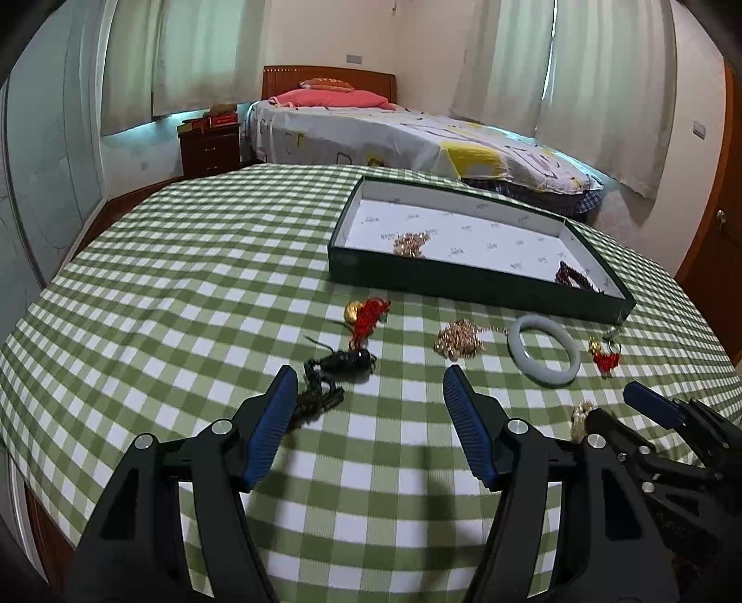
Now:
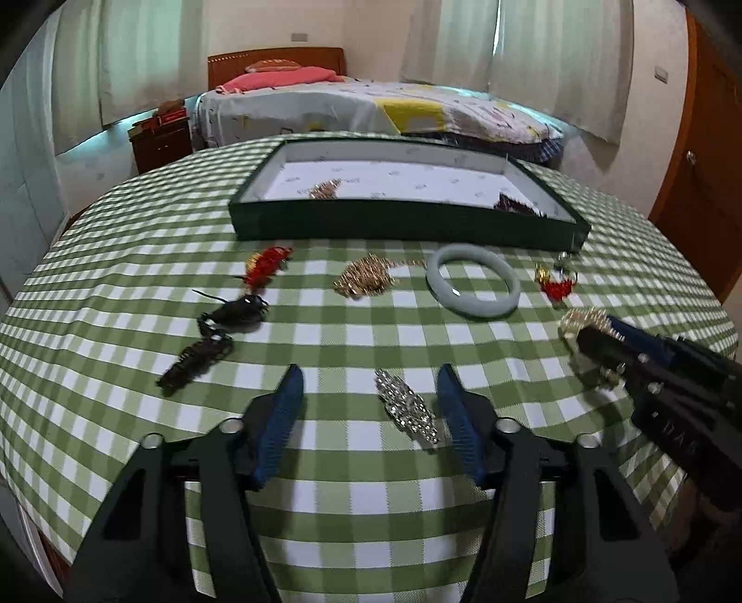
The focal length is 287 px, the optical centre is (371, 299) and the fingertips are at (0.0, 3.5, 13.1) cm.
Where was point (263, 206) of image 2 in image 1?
[363, 254]
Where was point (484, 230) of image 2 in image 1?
[551, 301]
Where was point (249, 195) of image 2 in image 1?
[340, 236]
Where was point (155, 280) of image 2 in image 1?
[239, 308]
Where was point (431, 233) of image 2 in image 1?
[508, 300]
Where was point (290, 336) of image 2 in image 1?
[399, 391]
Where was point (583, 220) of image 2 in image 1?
[628, 293]
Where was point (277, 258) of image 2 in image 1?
[378, 310]
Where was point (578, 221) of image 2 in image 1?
[626, 296]
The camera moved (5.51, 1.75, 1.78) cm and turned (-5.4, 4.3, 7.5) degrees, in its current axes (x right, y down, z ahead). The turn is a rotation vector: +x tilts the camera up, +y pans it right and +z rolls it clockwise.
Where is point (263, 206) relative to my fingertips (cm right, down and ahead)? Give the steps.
Match in image 1: (363, 254)
Lens distortion: too large to triangulate
Depth ≈ 19.6 cm
Right of the camera ≈ -8.1 cm
Down from the camera ≈ -7.0 cm
Offset = (right, down, depth) − fingertips = (-8.1, -7.0, 19.6) − (0.0, 3.5, 13.1) = (-8.1, -10.5, 6.5) cm
Between the fingers? no
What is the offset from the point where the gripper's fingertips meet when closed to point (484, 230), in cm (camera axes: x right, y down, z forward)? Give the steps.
Match in image 1: (551, 301)
Lens distortion: too large to triangulate
Depth ≈ 22.3 cm
Right of the camera ≈ 9.5 cm
Down from the camera ≈ -5.8 cm
Offset = (right, down, depth) − fingertips = (9.5, -5.8, 22.3) − (0.0, 3.5, 13.1) = (9.5, -9.3, 9.2) cm
Between the fingers? no
